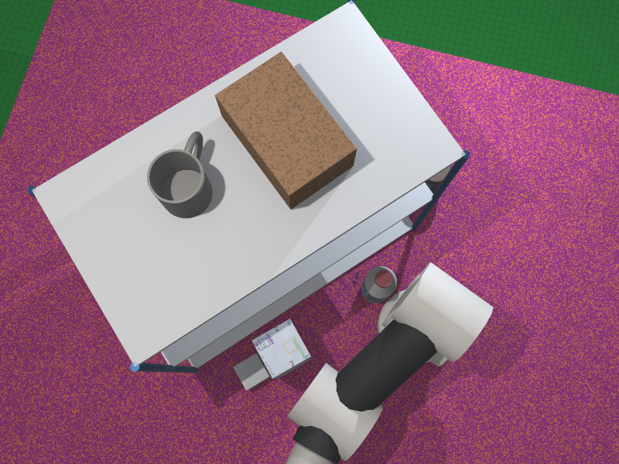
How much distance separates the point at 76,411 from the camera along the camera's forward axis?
4.048 ft

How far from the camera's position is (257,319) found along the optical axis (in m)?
1.259

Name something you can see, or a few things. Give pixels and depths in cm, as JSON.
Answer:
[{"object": "mug", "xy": [181, 179], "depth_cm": 86.5}]

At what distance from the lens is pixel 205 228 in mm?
855

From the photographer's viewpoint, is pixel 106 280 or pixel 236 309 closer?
pixel 106 280

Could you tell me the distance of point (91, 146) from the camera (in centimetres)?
134.5

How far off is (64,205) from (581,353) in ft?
3.154

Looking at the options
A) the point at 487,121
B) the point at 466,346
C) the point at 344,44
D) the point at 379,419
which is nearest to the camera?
the point at 344,44

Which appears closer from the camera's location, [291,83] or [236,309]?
[291,83]

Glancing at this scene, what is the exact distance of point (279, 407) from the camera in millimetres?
1235

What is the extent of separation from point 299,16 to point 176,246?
1408 mm

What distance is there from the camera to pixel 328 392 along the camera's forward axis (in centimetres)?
103.5

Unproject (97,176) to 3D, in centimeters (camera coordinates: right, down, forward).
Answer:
(-27.9, -7.3, 87.0)

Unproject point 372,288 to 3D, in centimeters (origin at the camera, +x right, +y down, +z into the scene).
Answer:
(11.2, 9.9, 117.4)

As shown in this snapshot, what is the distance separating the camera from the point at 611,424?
122.9cm

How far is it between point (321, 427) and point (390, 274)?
0.286m

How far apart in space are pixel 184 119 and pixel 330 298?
0.524 m

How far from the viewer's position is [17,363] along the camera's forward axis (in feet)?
4.111
